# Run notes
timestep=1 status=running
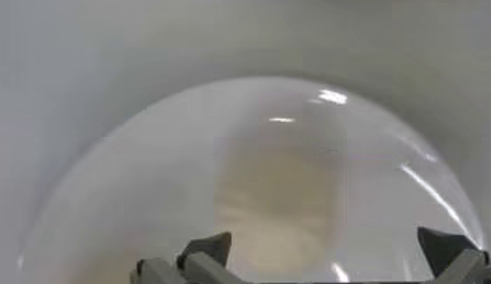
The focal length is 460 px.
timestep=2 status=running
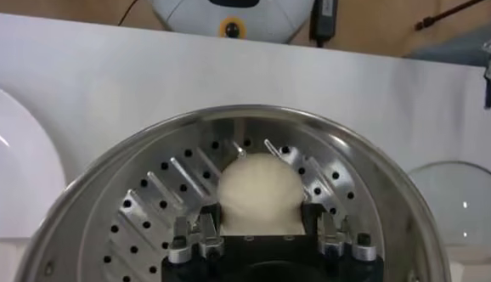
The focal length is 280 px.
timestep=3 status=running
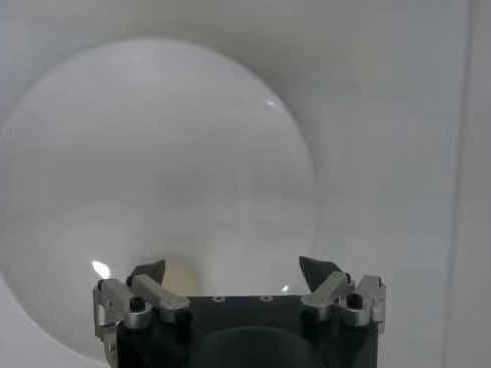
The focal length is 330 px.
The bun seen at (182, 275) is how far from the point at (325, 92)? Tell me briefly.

Somewhere around 25.2 centimeters.

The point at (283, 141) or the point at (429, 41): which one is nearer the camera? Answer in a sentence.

The nearer one is the point at (283, 141).

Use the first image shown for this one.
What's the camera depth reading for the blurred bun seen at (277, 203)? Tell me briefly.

Roughly 31.3 centimeters.

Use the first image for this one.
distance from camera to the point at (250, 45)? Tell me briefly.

Estimated at 32.1 centimeters.

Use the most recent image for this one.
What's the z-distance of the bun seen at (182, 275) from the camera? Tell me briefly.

33.5 centimeters or so.

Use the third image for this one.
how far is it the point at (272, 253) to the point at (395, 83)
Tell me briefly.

24.3 centimeters

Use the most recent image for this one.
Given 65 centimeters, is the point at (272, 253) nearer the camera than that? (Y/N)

Y

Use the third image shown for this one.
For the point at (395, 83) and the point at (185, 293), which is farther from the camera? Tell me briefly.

The point at (395, 83), I'd say.

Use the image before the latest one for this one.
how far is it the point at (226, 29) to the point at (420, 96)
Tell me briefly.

Best guess: 62.1 centimeters.

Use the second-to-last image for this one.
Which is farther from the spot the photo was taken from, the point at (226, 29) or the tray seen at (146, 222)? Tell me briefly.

Probably the point at (226, 29).

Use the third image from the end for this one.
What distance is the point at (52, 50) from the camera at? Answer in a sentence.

It's 31.9 centimeters away.

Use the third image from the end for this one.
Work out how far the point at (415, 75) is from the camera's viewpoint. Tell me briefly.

Roughly 32.1 centimeters from the viewpoint.

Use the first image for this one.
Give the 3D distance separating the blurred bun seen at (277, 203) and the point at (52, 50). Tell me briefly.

About 17.9 centimeters apart.

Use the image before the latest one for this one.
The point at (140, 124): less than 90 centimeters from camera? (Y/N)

Y

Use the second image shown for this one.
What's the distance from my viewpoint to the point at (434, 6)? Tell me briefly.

Close to 120.2 centimeters.

